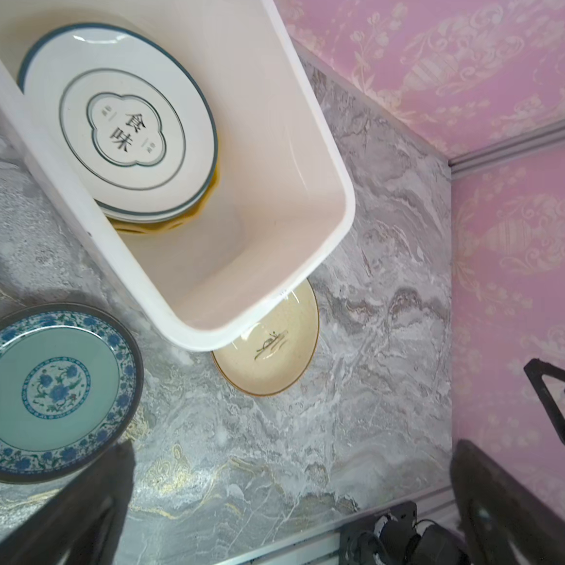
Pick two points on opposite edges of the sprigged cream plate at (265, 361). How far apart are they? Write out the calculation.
Actual span ≈ 15.5 cm
Edges: (232, 384), (319, 316)
Apparent span = √((319 − 232)² + (384 − 316)²) = 110 px
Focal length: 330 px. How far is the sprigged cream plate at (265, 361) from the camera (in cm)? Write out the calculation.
Distance from the camera = focal length × actual span ÷ apparent span = 330 × 15.5 ÷ 110 = 46.5 cm
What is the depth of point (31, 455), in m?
0.299
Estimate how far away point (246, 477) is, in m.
0.434
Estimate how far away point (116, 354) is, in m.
0.348
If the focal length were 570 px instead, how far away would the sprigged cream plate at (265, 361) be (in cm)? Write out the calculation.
Distance from the camera = focal length × actual span ÷ apparent span = 570 × 15.5 ÷ 110 = 80.3 cm
